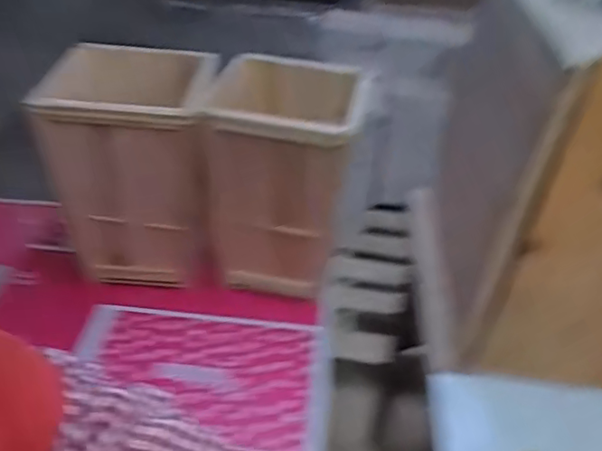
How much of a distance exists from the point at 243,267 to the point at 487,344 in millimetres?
560

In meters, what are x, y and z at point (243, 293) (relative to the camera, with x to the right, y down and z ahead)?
(-0.111, 0.132, 1.119)

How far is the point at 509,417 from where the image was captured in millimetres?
624

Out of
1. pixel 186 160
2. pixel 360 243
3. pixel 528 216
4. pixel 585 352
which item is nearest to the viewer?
pixel 528 216

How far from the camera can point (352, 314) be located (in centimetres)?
156.6

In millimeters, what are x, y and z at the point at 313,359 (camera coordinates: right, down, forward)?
(21, 232, 997)

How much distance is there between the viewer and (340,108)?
3.682ft

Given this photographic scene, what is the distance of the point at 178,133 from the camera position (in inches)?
35.09

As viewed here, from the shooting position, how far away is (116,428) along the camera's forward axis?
371 mm

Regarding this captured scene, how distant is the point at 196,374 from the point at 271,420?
153 millimetres

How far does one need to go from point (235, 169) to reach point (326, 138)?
0.543 feet

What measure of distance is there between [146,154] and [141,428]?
0.620 m

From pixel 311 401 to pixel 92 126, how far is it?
55.2 centimetres

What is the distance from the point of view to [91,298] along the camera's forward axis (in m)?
1.134

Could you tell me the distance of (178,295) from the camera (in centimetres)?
112.2

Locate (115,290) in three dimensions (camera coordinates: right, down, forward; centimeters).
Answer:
(-35.9, 12.6, 112.0)

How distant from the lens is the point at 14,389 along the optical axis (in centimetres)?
29.5

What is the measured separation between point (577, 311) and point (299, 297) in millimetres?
603

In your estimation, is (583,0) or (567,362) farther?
(567,362)

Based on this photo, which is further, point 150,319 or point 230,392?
point 150,319

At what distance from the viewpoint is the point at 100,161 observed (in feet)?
3.085

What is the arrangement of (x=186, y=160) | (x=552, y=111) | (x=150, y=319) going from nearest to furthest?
(x=552, y=111) < (x=186, y=160) < (x=150, y=319)

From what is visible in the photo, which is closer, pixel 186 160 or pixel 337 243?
pixel 186 160
